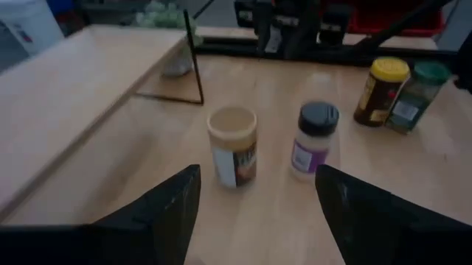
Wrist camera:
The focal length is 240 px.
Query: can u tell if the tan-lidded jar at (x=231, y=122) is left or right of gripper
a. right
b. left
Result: b
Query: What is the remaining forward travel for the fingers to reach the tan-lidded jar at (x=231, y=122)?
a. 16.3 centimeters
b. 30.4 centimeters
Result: a
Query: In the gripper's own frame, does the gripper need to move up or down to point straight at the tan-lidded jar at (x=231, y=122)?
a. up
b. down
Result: b
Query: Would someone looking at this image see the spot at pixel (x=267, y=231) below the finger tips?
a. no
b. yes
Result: b
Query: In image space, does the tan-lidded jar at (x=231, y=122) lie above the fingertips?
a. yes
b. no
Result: a
